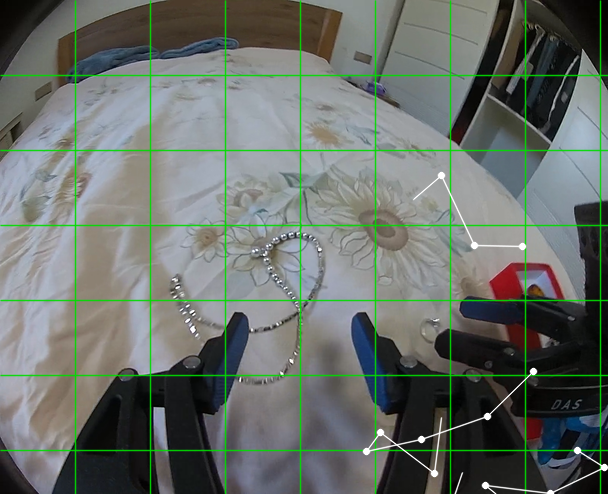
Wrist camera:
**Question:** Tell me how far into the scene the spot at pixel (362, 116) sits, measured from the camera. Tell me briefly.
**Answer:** The spot at pixel (362, 116) sits about 45.3 centimetres away.

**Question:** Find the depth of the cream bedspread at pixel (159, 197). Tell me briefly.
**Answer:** Depth: 18.2 centimetres.

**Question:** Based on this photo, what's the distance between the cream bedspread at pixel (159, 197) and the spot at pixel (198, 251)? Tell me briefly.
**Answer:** 7.8 centimetres

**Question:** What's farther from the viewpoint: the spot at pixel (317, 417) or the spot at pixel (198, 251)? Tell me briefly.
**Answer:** Looks like the spot at pixel (198, 251).

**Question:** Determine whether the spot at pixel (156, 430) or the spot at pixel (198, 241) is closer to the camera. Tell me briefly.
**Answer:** The spot at pixel (156, 430), it seems.

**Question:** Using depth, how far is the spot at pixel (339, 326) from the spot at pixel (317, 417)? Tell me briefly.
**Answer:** approx 6.1 centimetres

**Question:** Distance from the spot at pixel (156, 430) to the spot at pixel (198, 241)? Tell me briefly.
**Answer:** approx 13.4 centimetres

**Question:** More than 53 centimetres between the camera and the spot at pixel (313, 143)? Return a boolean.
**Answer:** false

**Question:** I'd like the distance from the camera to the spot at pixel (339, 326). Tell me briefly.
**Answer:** The spot at pixel (339, 326) sits about 14.6 centimetres away.

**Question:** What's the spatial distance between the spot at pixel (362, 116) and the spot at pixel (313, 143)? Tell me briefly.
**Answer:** Best guess: 26.4 centimetres.

